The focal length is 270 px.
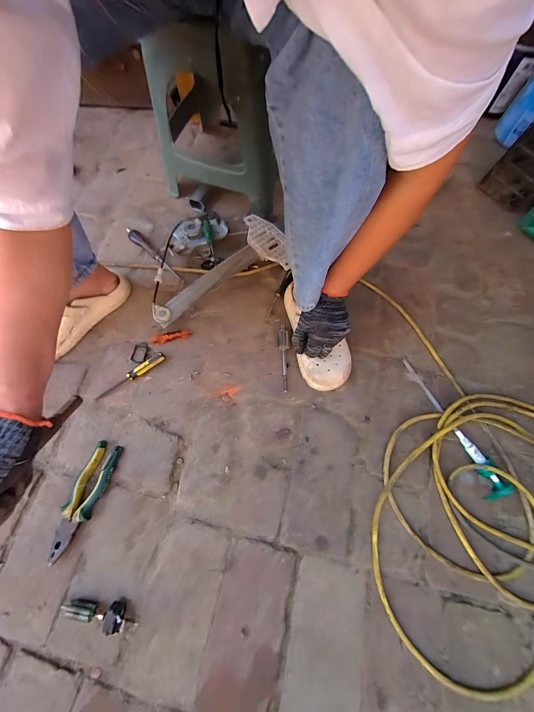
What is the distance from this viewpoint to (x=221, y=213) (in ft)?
2.30

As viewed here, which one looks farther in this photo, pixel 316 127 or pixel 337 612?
pixel 337 612

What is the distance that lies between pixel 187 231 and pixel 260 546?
0.67 m

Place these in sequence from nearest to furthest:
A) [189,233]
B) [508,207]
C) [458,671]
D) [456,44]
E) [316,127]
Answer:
[456,44] → [316,127] → [458,671] → [189,233] → [508,207]

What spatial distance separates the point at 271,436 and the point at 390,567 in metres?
0.29

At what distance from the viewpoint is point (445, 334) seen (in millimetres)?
598

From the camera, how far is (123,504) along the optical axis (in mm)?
476

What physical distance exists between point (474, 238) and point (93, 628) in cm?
114.0

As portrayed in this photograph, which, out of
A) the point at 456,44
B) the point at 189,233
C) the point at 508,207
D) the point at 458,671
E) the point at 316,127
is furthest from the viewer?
the point at 508,207

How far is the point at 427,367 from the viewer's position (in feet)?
1.86

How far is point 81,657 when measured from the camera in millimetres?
407

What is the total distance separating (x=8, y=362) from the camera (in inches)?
9.63

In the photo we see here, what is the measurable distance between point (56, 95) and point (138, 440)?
48.5cm

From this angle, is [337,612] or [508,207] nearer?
[337,612]

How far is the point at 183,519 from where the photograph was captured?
468 mm

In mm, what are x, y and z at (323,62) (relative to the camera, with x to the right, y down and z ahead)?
(46, -242, 219)

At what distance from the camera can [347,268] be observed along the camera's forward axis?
40.7 cm

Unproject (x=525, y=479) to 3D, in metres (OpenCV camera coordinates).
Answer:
(0.457, 0.219, 0.470)

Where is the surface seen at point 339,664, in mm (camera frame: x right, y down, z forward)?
(108, 462, 397)

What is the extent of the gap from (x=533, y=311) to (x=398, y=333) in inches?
14.54

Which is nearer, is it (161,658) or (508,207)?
(161,658)

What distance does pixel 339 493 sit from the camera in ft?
1.54

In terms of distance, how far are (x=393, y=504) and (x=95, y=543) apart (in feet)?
1.70
